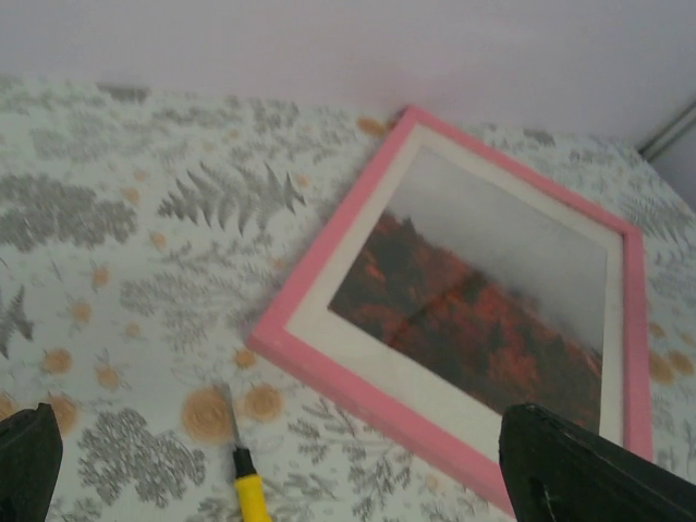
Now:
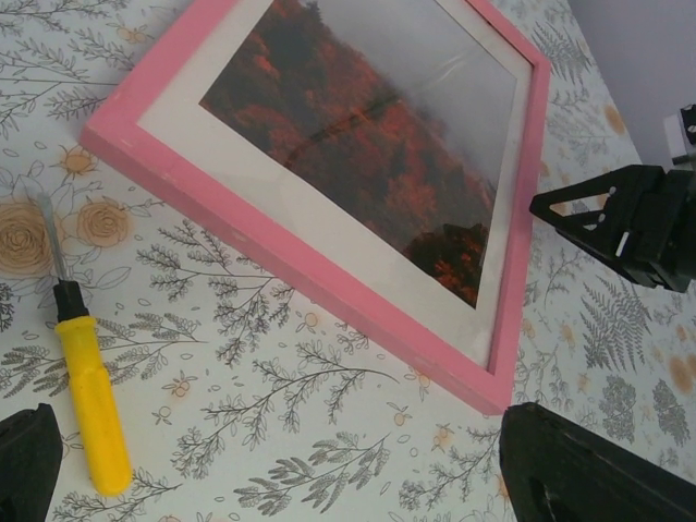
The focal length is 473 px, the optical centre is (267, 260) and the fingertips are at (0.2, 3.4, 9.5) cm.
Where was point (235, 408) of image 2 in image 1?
out of view
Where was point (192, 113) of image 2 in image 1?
[322, 316]
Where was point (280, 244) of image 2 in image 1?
[398, 416]
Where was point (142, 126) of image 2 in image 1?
[287, 330]
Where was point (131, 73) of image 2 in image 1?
[279, 293]
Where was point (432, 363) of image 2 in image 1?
out of view
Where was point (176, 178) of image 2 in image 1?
[313, 367]
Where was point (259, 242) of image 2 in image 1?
[380, 415]
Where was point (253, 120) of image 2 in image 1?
[368, 316]
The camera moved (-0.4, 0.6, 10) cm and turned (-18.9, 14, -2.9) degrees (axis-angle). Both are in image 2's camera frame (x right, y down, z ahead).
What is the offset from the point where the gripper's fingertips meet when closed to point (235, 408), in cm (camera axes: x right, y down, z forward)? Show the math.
Same point in image 1: out of view, so can't triangulate
Depth by eye ≈ 26.0 cm
Right of the camera = (x - centre x) × depth / focal length = (235 - 267) × 26.0 / 473 = -1.8 cm
Down from the camera = (y - centre y) × depth / focal length = (408 - 260) × 26.0 / 473 = 8.1 cm
Offset = (right, down, depth) - fingertips = (-1.8, 8.1, 26.0) - (0.2, 3.4, 9.5) = (-2.0, 4.7, 16.5) cm
Is that point where the fingertips would close? no
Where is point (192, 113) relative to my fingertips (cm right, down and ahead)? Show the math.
Same point in image 1: (322, 316)
Lens distortion: small
With the camera's turn undone = (322, 316) rotated by (18.9, -14, 2.9) degrees = (206, 157)
Parallax in y = 157 - 113 = 44 px
Pixels from centre = 157 - 260 = -103 px
Depth = (focal length × move down - pixels from centre × move ahead) / parallax = (473 × 0.6 - (-103) × 10) / 44 = (283.8 - (-1030)) / 44 = 1313.8 / 44 = 29.9 cm
Right of the camera = (x - centre x) × depth / focal length = (192 - 267) × 29.9 / 473 = -4.7 cm
Down from the camera = (y - centre y) × depth / focal length = (113 - 260) × 29.9 / 473 = -9.3 cm
Offset = (right, down, depth) - fingertips = (-4.7, -9.3, 29.9) - (0.2, 3.4, 9.5) = (-4.9, -12.7, 20.4) cm
Is that point where the fingertips would close? no
